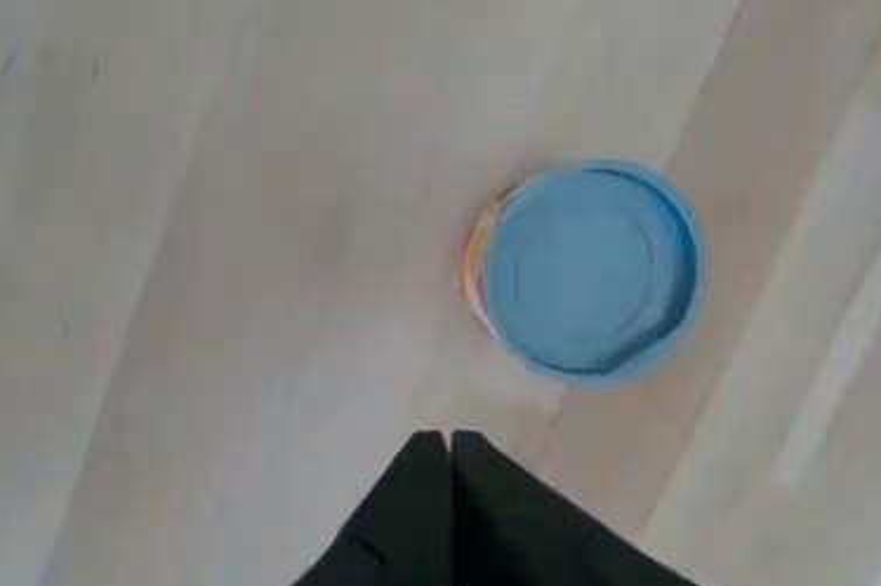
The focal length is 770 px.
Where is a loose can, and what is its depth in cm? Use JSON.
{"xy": [587, 271], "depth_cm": 21.8}
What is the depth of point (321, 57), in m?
0.231
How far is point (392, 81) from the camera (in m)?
0.234
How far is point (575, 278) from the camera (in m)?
0.219
